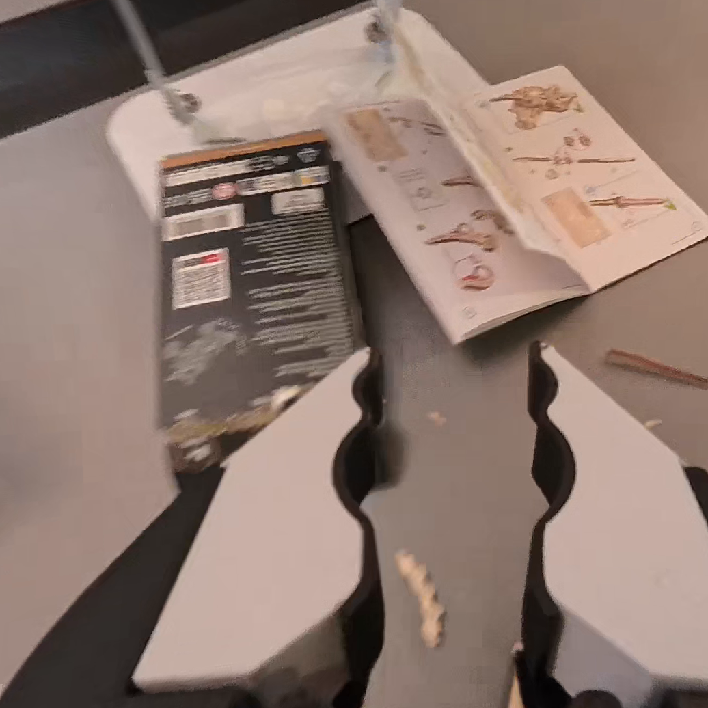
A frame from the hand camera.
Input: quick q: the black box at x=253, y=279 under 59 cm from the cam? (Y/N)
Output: Y.
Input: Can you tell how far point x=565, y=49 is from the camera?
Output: 38.6 cm.
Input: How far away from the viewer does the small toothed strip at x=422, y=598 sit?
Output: 22.2 cm.
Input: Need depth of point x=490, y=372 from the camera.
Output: 27.2 cm.
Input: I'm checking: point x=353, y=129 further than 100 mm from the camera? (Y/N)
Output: Y.
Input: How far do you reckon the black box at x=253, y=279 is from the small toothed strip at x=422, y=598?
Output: 17.1 cm.
